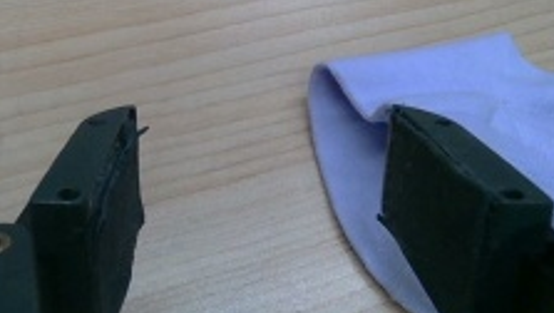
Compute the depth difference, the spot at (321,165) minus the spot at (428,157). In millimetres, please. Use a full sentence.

The front-to-back separation from the spot at (428,157) back to the spot at (321,165) is 85 millimeters.

